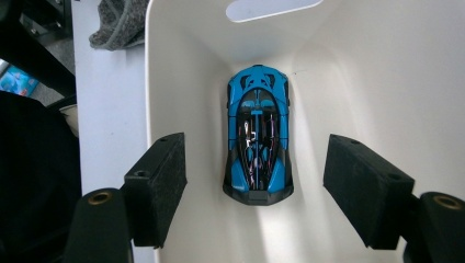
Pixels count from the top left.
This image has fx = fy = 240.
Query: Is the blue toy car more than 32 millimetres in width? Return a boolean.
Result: True
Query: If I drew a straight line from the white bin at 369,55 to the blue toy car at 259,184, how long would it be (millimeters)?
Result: 173 millimetres
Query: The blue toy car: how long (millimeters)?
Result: 150 millimetres
